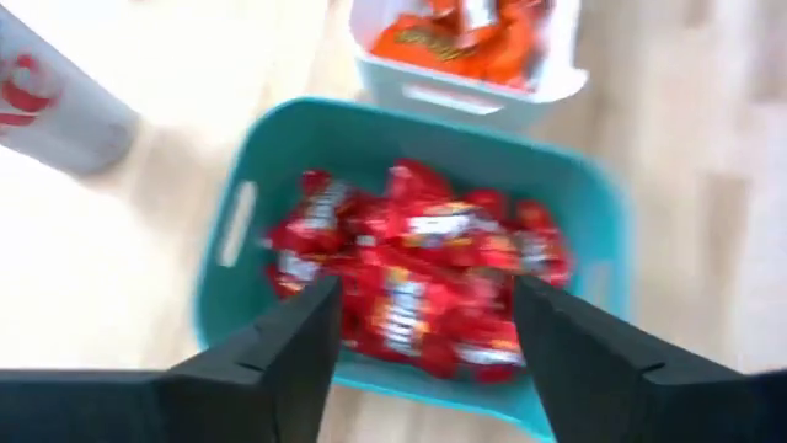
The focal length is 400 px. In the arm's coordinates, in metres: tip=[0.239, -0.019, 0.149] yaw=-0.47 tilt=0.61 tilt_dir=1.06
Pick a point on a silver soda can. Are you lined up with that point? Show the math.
Silver soda can: at (67, 123)
Where the gripper would land, going straight down: (410, 313)
Gap right in the image ≈ -0.199 m
Gap up in the image ≈ 0.107 m
Image right, in the arm's axes = (cos(yaw), sin(yaw)) = (cos(-0.47), sin(-0.47)) = (0.892, -0.453)
Image up, in the arm's axes = (-sin(yaw), cos(yaw)) = (0.453, 0.892)
Move = gap right × image right + gap up × image up = -0.199 × (0.892, -0.453) + 0.107 × (0.453, 0.892) = (-0.129, 0.186) m
Target = tip + move = (0.239, -0.019) + (-0.129, 0.186) = (0.110, 0.167) m
Length of the move = √((-0.129)² + 0.186²) = 0.226 m
Lined up (within 0.02 m)? 0.226 ≥ 0.02, so no
